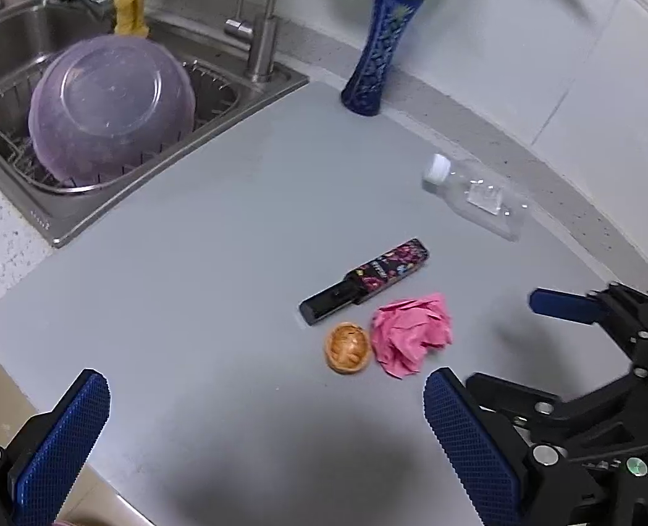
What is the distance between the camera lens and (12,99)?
1.179 ft

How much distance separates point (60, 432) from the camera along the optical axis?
0.067 meters

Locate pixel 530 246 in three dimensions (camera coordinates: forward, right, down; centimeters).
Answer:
(41.9, 25.6, -2.1)

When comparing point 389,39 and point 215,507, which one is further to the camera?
point 389,39

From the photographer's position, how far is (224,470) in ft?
0.660

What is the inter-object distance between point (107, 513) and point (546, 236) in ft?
3.675

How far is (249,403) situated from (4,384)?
1.074 metres

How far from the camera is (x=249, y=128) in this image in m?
0.391

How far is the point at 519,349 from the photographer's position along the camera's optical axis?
0.324 m

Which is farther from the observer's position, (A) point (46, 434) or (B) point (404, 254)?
(B) point (404, 254)

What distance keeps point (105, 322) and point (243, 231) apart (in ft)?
0.436

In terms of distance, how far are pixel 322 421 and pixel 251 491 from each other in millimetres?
67

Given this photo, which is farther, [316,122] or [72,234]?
[316,122]

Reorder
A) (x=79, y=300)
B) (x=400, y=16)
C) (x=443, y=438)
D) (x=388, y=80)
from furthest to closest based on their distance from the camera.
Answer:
(x=388, y=80), (x=400, y=16), (x=79, y=300), (x=443, y=438)

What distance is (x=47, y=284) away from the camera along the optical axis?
0.228 m

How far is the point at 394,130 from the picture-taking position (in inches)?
18.51

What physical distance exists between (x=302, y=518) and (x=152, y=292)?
187 millimetres

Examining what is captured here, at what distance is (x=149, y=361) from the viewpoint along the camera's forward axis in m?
0.225

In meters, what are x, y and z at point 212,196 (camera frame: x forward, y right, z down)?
(0.321, -0.097, -0.060)

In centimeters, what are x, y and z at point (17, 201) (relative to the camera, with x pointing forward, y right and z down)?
(25.5, -27.0, -5.8)

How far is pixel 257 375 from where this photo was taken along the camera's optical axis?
0.244 m

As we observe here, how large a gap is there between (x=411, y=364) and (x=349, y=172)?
0.213 metres

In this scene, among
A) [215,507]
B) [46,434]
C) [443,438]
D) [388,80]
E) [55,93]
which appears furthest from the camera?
[388,80]
